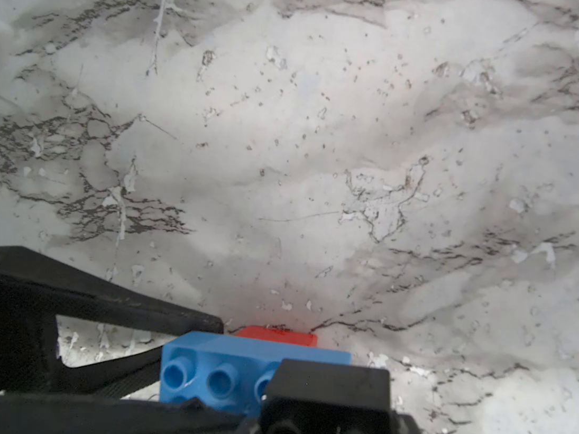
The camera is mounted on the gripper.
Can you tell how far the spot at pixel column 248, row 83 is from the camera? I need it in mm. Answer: Around 166 millimeters
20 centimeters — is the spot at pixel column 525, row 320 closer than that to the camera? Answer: Yes
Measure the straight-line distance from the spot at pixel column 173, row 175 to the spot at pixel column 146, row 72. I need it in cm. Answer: Around 4.8 centimeters
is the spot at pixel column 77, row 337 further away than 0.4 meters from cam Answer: No
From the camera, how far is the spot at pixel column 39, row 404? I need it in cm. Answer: Around 7.5 centimeters
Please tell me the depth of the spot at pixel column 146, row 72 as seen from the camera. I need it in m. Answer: Around 0.178 meters
